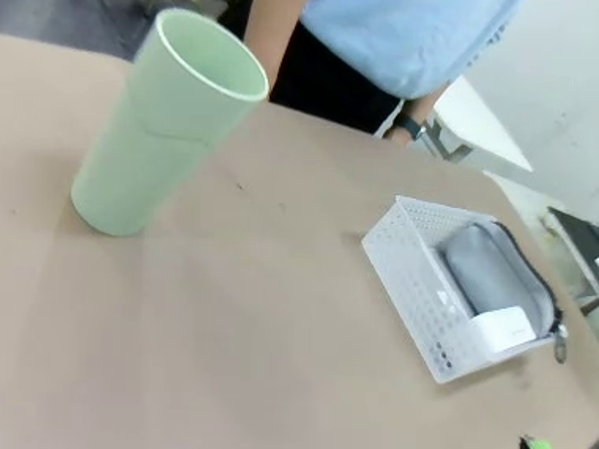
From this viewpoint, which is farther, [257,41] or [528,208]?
[528,208]

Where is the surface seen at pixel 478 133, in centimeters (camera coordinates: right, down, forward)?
(48.5, -25.7, 150.2)

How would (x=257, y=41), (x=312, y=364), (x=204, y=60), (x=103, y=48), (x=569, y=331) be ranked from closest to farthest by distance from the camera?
(x=204, y=60), (x=312, y=364), (x=257, y=41), (x=569, y=331), (x=103, y=48)

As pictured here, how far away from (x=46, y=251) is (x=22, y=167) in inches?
3.17

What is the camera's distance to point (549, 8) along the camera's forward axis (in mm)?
2641

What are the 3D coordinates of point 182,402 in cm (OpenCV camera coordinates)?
(-8.2, 12.1, 37.5)

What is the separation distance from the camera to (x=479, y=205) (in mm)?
1030

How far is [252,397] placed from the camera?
0.417 m

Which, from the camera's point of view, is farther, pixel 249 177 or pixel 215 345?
pixel 249 177

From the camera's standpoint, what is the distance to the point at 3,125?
0.423 meters

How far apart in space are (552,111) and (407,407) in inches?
133.17

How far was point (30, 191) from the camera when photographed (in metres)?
0.402

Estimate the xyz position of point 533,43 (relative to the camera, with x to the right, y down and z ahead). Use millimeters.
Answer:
(1246, -1005, 2814)

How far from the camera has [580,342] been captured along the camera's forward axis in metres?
0.979

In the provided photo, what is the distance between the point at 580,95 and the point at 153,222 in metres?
3.571

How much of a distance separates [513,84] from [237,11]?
2.617 m

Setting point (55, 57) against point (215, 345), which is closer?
point (215, 345)

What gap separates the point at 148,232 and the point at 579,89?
351.6 cm

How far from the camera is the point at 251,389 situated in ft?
1.381

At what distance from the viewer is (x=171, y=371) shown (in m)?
0.385

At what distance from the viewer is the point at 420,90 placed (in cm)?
90.1

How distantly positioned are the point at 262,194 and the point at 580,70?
3234 millimetres

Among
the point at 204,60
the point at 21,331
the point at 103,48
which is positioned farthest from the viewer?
the point at 103,48
